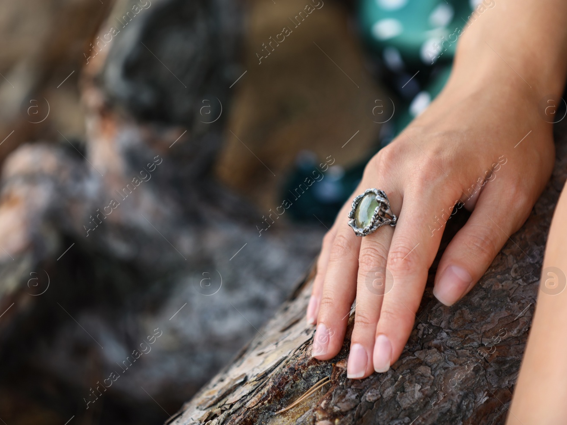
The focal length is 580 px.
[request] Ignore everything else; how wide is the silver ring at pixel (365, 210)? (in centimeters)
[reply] 2.3 centimeters
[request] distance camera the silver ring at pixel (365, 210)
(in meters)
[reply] 0.282 meters
